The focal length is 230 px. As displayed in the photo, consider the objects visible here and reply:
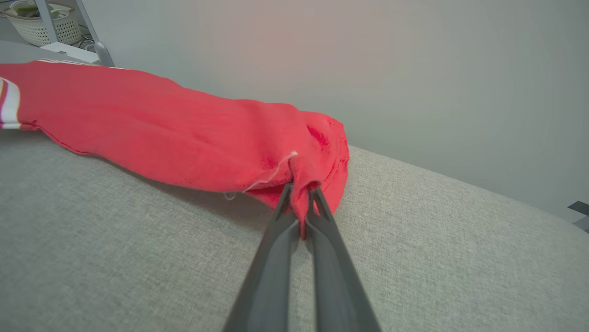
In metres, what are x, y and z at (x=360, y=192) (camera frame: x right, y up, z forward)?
(0.062, -0.025, 0.208)

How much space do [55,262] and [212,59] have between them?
45.4cm

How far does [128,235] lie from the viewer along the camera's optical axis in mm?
145

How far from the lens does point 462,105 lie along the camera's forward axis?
13.25 inches

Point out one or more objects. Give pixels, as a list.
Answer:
- white basket (36, 23)

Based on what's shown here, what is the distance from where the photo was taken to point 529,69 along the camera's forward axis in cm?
27.3

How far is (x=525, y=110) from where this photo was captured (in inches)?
11.98

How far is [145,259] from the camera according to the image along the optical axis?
0.450 feet

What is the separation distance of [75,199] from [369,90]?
396 mm

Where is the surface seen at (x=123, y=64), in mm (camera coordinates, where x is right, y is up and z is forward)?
(-484, 285, 619)

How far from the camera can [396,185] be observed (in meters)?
0.225

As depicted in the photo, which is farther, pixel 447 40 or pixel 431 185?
pixel 447 40

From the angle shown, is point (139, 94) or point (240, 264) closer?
point (240, 264)

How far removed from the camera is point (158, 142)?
0.558 ft

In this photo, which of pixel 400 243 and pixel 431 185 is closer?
pixel 400 243

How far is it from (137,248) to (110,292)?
2.7cm

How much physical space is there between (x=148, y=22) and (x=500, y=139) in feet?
2.365

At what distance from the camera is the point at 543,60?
0.261 m
